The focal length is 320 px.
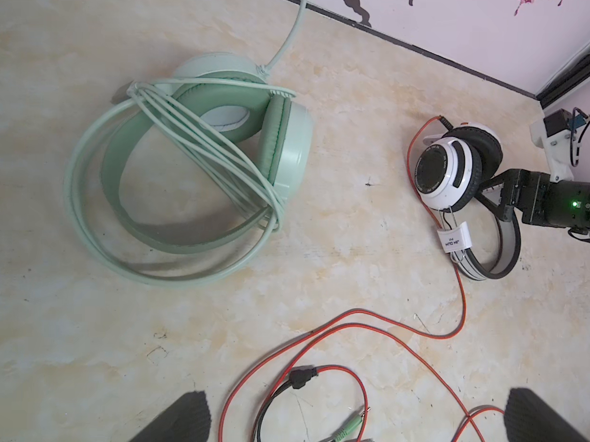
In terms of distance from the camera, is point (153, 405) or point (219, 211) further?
point (219, 211)

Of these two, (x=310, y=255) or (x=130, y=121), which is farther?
(x=310, y=255)

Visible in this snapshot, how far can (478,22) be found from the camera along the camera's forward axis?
60.1cm

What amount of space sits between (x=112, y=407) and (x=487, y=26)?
0.815m

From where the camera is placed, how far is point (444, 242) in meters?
0.432

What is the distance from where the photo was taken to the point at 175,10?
0.439 metres

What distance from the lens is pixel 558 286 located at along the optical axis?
0.508 metres

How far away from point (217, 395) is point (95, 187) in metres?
0.211

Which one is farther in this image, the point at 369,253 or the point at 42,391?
the point at 369,253

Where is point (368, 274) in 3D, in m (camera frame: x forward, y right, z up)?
(0.394, 0.095, -0.063)

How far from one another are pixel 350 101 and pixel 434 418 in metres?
0.424

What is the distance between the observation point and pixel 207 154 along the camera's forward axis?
30.8 centimetres

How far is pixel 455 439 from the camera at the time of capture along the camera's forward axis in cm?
35.0

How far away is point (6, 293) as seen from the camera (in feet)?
0.959

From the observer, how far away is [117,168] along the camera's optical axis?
1.050 ft

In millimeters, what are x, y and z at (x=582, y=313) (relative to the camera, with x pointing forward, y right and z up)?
(506, 537, -162)

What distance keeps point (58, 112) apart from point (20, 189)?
0.078 meters

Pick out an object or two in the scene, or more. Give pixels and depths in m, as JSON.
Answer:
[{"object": "white-and-black headset", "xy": [446, 168], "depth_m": 0.396}, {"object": "mint-green headset", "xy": [284, 148], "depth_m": 0.307}]
